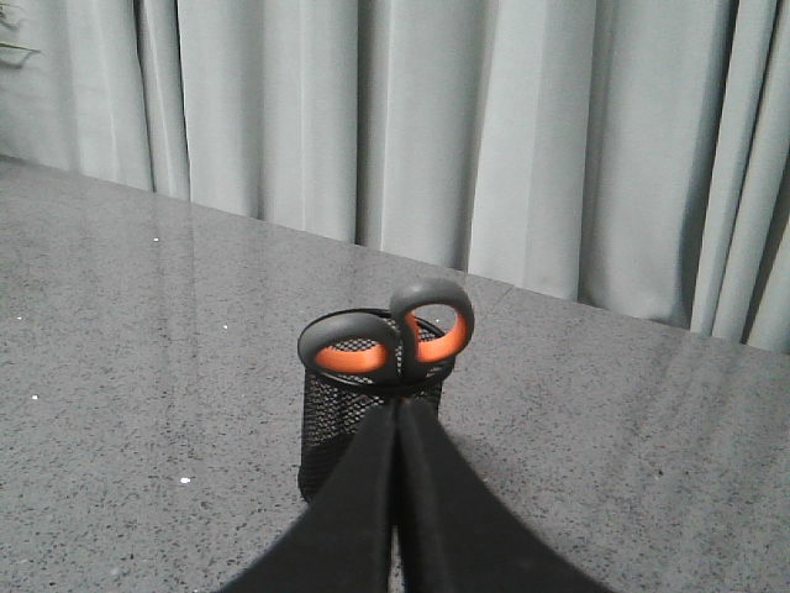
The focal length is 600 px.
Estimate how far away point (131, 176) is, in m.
0.902
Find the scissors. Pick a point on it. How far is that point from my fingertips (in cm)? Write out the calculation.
Where the fingertips would meet: at (403, 447), depth ≈ 11.7 cm
Scissors: at (338, 336), depth ≈ 25.3 cm
Forward = object depth − fingertip depth = 25.3 − 11.7 = 13.6 cm
Right of the fingertips ≈ -2.6 cm
Down from the fingertips ≈ -1.0 cm
Distance = √(forward² + right² + down²) = √(13.6² + (-2.6)² + (-1.0)²) = 13.9 cm
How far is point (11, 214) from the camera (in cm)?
76.7
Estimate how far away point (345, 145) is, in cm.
74.1
